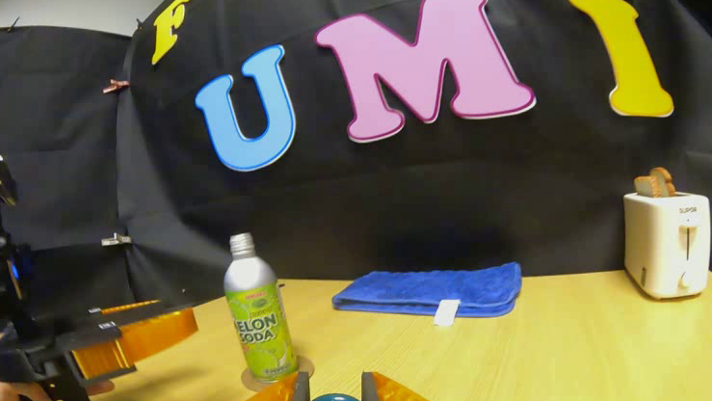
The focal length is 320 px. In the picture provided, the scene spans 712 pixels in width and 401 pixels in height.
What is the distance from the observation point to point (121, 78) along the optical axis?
3.207 feet

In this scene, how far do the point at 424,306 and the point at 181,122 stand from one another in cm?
94.4

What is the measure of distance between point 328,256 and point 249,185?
0.313 metres

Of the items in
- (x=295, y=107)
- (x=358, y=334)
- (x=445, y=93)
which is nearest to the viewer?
(x=358, y=334)

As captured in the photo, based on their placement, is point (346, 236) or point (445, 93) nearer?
point (445, 93)

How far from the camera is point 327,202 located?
0.731 metres

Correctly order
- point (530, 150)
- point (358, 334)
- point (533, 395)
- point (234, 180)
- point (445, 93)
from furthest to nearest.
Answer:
point (234, 180) → point (445, 93) → point (530, 150) → point (358, 334) → point (533, 395)

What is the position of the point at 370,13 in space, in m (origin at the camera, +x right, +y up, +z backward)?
(0.041, 0.477, -0.569)

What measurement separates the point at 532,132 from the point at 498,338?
404mm

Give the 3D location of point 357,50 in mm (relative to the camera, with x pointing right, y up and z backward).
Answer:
(10, 375, -602)

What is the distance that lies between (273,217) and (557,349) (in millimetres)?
733

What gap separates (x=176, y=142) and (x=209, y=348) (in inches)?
31.11

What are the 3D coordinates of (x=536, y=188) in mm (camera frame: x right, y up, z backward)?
(340, 38, -512)

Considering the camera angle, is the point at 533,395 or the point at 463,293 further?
the point at 463,293

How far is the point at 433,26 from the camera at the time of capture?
51.9 centimetres

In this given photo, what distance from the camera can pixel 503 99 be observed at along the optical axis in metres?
0.499

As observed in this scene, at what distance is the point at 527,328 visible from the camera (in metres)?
0.350

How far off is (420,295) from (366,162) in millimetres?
331

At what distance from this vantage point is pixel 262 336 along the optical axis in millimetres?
314

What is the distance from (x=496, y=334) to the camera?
361mm

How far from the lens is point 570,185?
0.475 metres

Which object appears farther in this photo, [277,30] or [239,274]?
[277,30]

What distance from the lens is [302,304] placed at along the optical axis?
2.160 ft
